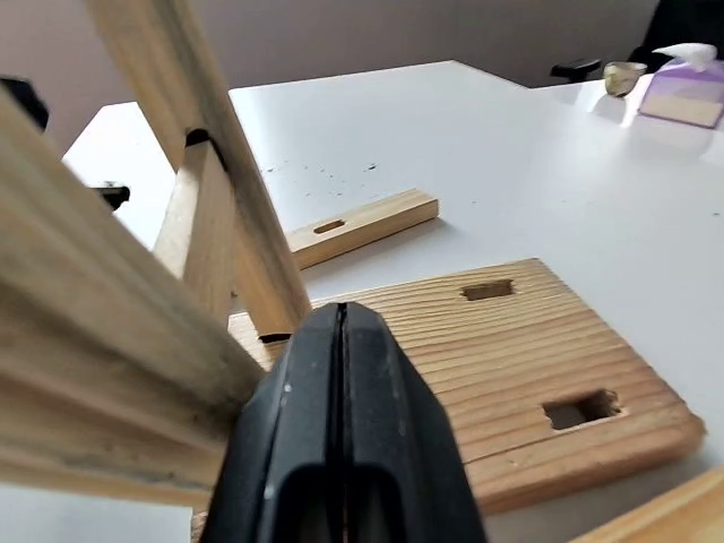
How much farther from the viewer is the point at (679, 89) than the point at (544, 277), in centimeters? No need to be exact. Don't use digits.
twenty-three centimetres
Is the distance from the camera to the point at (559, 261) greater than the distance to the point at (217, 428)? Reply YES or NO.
YES
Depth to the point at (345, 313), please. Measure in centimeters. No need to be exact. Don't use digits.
nine centimetres
